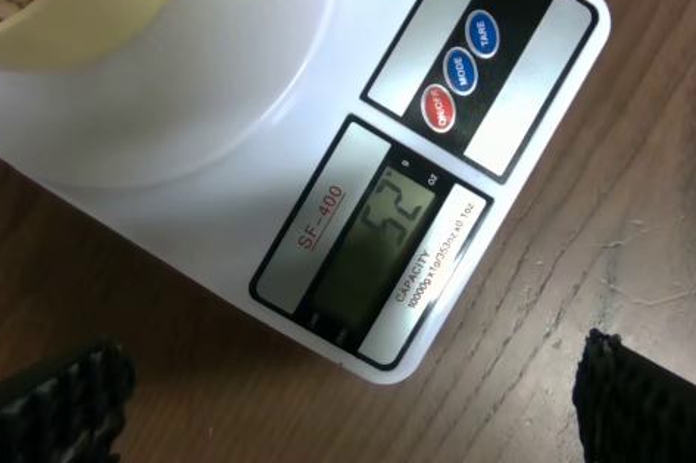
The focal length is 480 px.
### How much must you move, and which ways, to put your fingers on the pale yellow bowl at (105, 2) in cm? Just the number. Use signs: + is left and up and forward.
+6.2, +6.4, +5.6

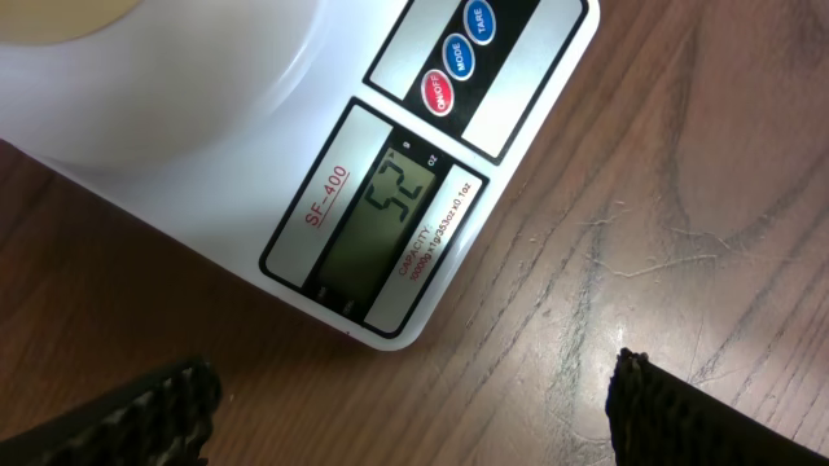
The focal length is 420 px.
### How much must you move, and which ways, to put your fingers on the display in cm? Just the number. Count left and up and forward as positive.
+1.8, +0.1, +5.9

